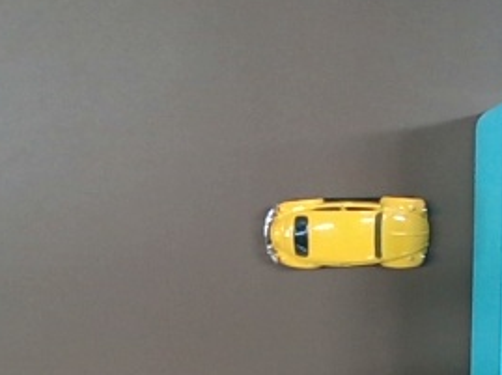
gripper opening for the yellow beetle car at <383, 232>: 0.043 m.
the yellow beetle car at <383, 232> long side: 0.107 m.
